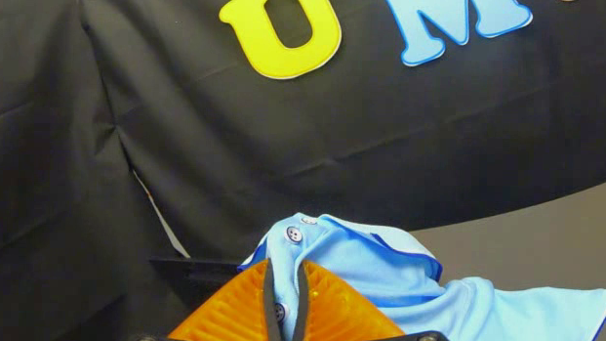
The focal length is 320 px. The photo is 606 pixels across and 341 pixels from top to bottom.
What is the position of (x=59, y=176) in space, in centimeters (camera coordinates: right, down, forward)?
(-72.1, 5.0, 75.4)

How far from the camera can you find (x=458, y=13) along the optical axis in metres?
0.637

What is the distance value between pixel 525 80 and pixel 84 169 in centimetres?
128.3

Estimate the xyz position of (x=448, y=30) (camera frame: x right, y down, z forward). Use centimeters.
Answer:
(37.1, -38.6, 66.9)

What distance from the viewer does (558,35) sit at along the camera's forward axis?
55.6 cm

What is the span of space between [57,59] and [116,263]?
79.5cm

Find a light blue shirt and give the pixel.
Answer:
(439, 311)

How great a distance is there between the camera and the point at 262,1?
782mm

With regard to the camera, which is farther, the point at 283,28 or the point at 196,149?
the point at 196,149

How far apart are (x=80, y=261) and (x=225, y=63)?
0.820 meters

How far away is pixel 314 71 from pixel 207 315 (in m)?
0.819

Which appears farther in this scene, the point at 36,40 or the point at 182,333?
the point at 36,40

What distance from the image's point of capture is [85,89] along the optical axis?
86.0 cm

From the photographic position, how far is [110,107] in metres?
0.922

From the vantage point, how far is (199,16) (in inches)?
32.86

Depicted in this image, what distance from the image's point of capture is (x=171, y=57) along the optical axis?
2.855 ft

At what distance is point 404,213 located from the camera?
90.7cm

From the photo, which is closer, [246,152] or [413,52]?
[413,52]
